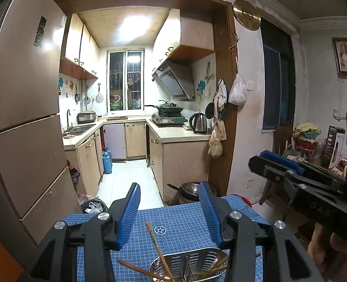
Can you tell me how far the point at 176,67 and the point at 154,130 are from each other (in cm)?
87.6

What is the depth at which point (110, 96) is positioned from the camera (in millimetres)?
3020

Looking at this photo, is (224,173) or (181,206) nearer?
(181,206)

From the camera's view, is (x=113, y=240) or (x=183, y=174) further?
(x=183, y=174)

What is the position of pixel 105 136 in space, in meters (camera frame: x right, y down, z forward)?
(-1.249, -0.094, 2.632)

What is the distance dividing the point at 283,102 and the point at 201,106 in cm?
105.5

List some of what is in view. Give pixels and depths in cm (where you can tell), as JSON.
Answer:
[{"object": "blue gridded mat", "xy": [179, 224], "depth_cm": 48.8}, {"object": "round brass clock", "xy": [246, 14]}, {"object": "kettle", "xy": [200, 123], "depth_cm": 159.2}, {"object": "perforated steel utensil basket", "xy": [189, 274], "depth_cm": 24.7}]

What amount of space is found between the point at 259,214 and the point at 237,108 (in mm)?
1179

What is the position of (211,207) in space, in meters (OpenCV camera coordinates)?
(0.023, 0.039, 0.083)

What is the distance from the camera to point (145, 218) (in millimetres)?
517

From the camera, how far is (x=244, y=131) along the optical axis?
1.276 meters

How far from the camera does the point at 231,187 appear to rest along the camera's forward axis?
140.6cm

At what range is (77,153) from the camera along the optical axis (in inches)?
48.08

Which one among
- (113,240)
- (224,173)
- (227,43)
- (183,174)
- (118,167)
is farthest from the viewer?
(118,167)

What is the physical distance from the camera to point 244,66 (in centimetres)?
111.8

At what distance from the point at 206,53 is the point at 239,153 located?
1.082 m

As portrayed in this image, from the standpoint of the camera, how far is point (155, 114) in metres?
2.403

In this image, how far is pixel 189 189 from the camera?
1489 mm
